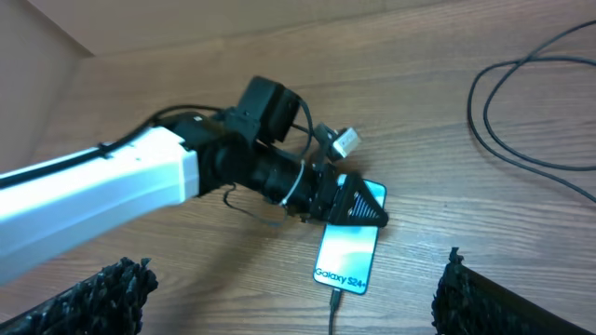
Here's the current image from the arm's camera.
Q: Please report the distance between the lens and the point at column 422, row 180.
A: Around 44.2 cm.
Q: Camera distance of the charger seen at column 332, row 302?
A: It's 41.4 cm away.
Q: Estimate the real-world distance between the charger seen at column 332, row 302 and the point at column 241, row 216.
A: Best guess: 20.3 cm.
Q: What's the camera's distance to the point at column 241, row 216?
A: Roughly 51.5 cm from the viewpoint.
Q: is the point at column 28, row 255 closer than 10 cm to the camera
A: No
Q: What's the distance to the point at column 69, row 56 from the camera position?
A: Its depth is about 87.1 cm.
